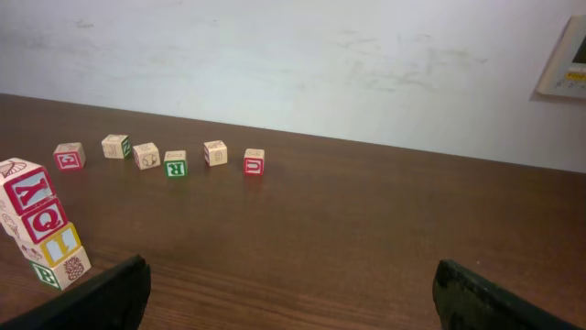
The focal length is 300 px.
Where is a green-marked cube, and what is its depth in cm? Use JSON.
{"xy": [176, 157], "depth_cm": 44.5}
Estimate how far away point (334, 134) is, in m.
0.633
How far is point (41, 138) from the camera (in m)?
0.527
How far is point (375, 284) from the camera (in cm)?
30.8
